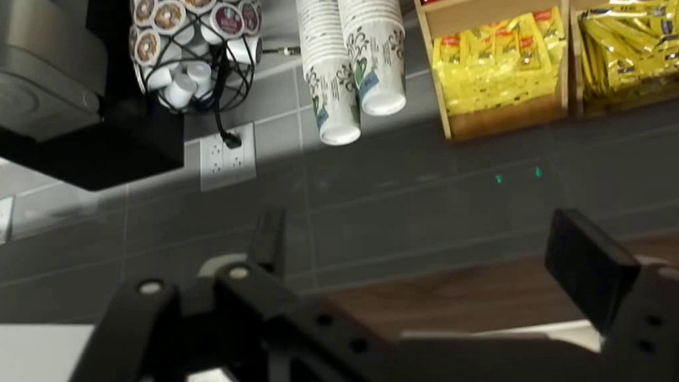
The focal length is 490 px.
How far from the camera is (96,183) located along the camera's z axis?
2.649 ft

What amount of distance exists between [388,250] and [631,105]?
15.70 inches

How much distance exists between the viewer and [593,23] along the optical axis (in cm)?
60.6

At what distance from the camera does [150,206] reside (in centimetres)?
94.2

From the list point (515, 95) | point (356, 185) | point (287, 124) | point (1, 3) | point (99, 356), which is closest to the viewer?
point (99, 356)

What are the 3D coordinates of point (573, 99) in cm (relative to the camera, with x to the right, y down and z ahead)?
(32.0, -12.6, 68.1)

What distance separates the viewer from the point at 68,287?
0.947 m

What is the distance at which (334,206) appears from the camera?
2.692 ft

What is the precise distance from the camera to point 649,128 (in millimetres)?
706

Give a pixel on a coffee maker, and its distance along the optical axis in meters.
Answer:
[32, 63], 0.548 meters

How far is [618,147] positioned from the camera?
0.711 metres

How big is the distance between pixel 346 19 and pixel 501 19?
21.6cm

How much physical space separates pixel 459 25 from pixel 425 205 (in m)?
0.286

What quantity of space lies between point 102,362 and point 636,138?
781mm

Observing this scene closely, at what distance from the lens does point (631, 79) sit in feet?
2.177

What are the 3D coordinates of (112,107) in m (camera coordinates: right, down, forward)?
(-0.310, -0.115, 0.656)

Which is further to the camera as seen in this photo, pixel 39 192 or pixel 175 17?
pixel 39 192

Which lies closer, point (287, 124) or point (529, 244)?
point (529, 244)
